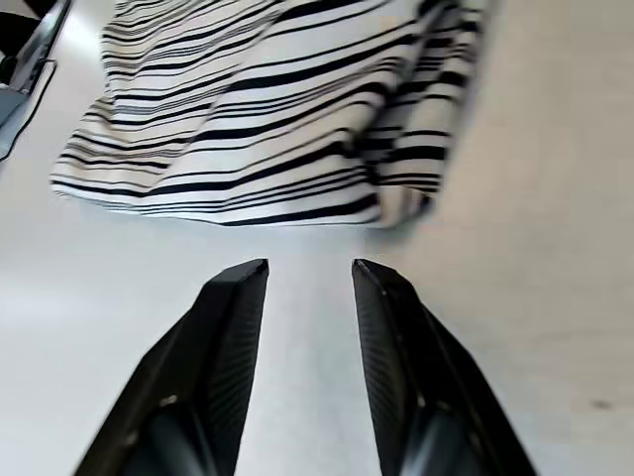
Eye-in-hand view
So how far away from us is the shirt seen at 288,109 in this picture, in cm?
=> Somewhere near 13cm.
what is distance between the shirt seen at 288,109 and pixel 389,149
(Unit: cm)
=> My estimate is 5cm.
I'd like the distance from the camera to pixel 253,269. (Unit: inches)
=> I'd say 3in.
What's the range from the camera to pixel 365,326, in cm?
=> 8cm or so.
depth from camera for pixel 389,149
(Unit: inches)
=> The depth is 5in.
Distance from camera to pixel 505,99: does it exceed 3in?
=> yep
